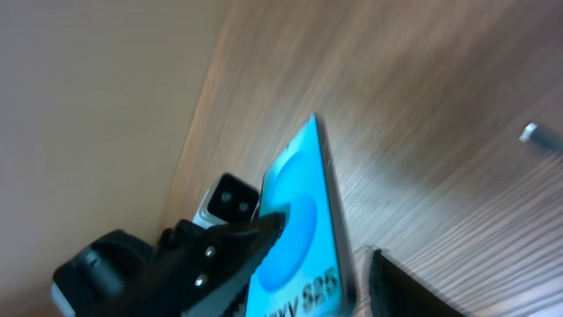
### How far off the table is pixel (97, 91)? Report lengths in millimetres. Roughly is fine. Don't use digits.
two hundred twelve millimetres

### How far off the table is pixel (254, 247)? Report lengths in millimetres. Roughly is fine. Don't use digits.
two hundred eighty-eight millimetres

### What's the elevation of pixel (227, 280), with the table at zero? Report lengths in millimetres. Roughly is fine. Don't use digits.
three hundred two millimetres

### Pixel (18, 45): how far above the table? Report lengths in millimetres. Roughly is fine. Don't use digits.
three hundred eight millimetres

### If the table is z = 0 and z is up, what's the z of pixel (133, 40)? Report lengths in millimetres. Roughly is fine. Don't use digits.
one hundred sixty-seven millimetres

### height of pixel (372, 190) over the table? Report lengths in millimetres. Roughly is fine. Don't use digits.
zero millimetres

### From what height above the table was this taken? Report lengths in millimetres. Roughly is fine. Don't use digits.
three hundred eighty-eight millimetres

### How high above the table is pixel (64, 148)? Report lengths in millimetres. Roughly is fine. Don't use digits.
two hundred fifty-eight millimetres

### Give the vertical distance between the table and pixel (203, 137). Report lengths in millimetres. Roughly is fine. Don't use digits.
zero millimetres

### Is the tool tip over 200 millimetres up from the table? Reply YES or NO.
YES

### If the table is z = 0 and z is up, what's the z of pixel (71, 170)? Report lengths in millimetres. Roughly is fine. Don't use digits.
two hundred forty-seven millimetres

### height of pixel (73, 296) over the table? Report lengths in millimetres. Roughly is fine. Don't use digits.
three hundred forty-nine millimetres

